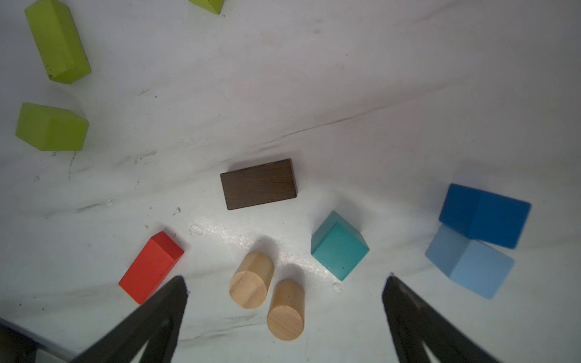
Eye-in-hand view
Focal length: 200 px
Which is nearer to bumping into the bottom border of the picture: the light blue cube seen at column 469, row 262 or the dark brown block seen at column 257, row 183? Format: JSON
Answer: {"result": "the light blue cube"}
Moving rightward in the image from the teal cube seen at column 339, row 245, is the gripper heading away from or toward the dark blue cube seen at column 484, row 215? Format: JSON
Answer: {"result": "toward"}
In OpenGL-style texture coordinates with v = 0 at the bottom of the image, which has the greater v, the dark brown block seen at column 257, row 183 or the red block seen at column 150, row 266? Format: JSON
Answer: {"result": "the dark brown block"}
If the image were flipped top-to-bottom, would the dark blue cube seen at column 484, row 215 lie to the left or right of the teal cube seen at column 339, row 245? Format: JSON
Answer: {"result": "right"}
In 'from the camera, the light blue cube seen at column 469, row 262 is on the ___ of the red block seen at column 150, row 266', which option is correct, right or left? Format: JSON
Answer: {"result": "right"}
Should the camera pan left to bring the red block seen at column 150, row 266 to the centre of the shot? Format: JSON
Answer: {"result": "yes"}
